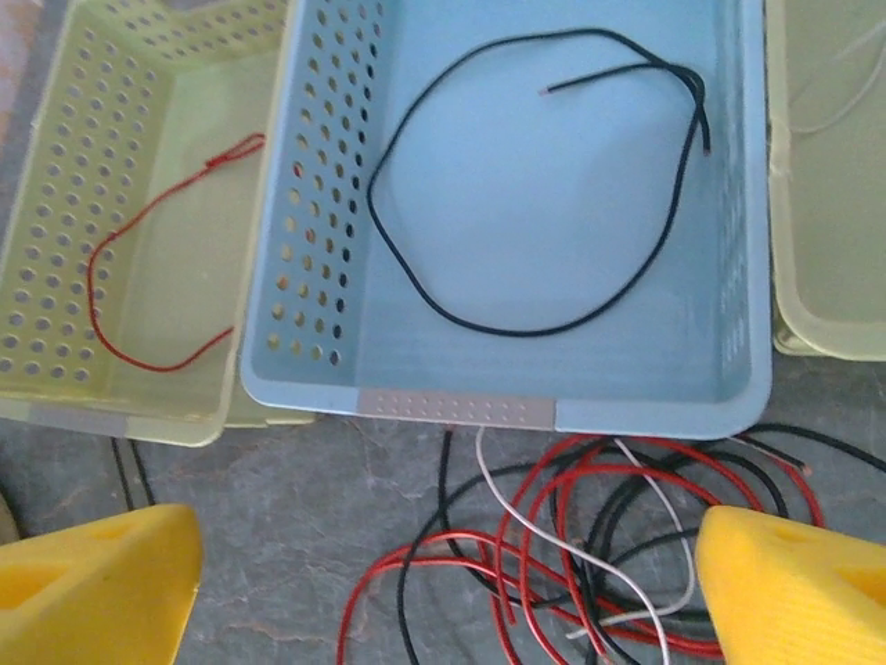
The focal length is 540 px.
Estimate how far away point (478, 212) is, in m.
0.304
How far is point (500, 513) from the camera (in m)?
0.268
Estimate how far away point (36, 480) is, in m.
0.409
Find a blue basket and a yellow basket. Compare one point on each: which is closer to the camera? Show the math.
Blue basket: pixel (521, 200), depth ≈ 29.6 cm
Yellow basket: pixel (158, 86), depth ≈ 42.8 cm
Depths: 29.6 < 42.8
Answer: blue basket
